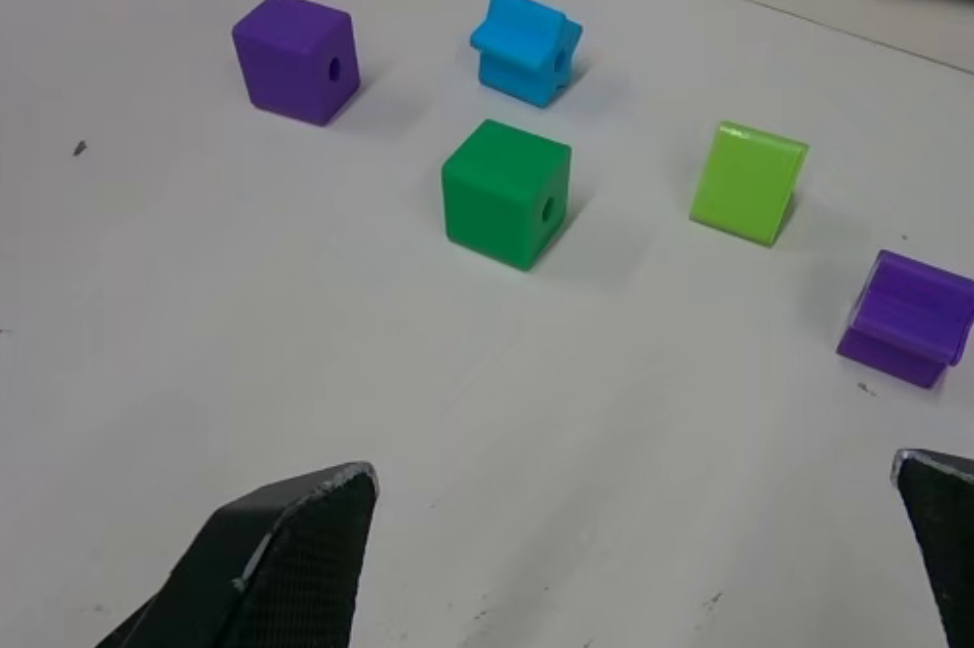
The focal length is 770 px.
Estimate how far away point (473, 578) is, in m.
0.191
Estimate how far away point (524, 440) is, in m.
0.214
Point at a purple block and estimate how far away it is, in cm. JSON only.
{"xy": [918, 309], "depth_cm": 22.1}
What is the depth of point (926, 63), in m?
0.350
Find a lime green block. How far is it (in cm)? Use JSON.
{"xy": [752, 168], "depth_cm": 25.1}
